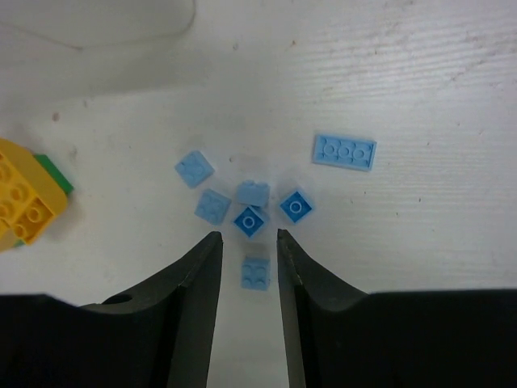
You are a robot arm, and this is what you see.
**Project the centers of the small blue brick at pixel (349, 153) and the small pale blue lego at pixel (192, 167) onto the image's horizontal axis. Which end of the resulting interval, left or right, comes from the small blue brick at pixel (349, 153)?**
right

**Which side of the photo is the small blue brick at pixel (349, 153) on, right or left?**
right

